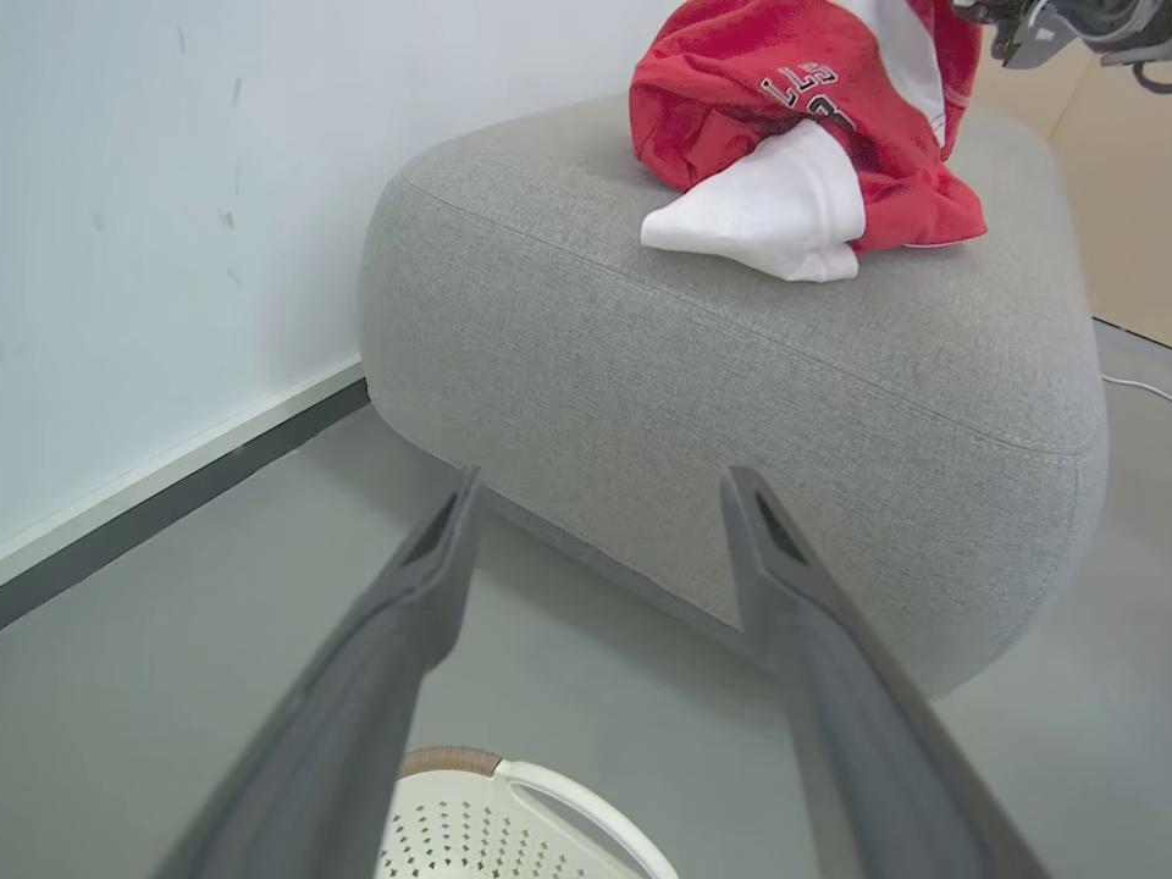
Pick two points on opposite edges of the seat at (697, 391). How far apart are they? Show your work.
Real size ≈ 53.1 cm
Edges: (365, 374), (1106, 413)
Size in pixels = √((1106 − 365)² + (413 − 374)²) = 742 px
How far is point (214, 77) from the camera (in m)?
0.415
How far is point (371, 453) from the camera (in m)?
0.654
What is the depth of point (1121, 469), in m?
0.876
